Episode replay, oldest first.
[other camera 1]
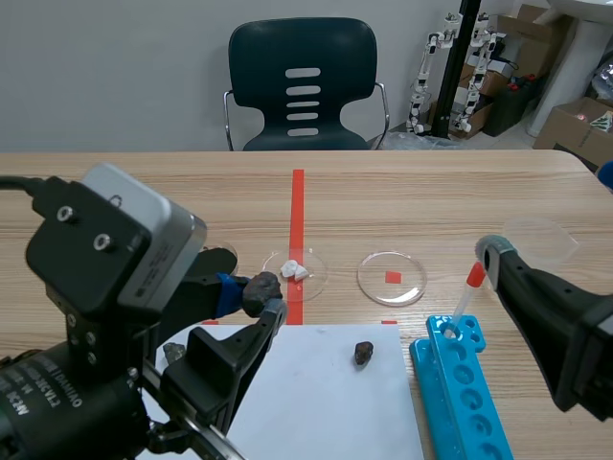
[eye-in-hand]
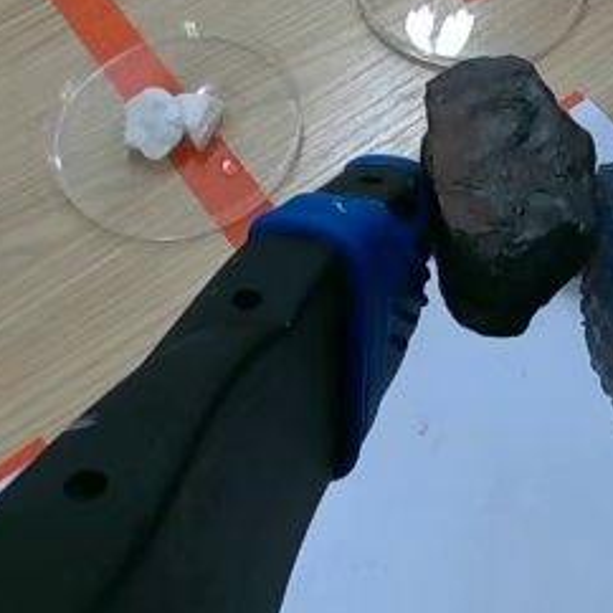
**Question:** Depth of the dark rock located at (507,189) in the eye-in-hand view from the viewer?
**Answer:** 14.0 cm

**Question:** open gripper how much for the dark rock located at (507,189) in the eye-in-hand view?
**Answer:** 2.4 cm

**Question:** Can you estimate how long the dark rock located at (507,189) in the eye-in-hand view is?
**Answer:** 4.0 cm

